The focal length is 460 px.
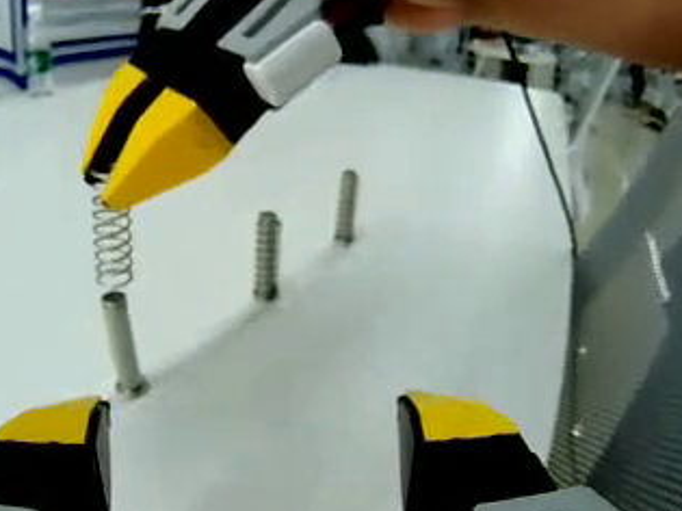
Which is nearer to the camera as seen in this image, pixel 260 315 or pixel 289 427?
pixel 289 427

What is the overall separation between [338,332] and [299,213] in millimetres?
169

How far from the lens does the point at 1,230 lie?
0.32 meters

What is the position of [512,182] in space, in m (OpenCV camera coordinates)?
(0.217, -0.083, 0.545)

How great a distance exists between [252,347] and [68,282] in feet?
0.46

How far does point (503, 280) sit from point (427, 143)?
37.6 centimetres

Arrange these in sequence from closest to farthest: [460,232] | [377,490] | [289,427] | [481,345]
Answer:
1. [377,490]
2. [289,427]
3. [481,345]
4. [460,232]

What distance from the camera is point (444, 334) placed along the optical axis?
0.28 meters

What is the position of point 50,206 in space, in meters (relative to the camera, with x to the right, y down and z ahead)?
(-0.273, -0.040, 0.371)

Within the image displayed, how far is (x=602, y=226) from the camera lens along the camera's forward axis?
0.36 meters

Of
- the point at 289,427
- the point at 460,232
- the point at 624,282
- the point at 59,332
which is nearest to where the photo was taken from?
the point at 289,427

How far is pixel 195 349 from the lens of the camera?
0.24 m

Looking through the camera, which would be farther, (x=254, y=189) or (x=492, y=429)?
(x=254, y=189)

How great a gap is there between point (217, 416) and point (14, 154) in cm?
51.7

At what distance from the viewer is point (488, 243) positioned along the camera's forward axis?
0.39m

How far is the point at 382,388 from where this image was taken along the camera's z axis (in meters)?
0.23

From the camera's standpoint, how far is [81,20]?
1.95 metres

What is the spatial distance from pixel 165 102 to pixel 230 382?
5.77 inches

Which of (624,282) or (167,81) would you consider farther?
(624,282)

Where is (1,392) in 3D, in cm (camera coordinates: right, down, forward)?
(-16.7, 7.9, 18.1)

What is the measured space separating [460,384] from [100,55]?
2649 mm

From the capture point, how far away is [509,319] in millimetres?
297

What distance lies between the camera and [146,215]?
380 millimetres
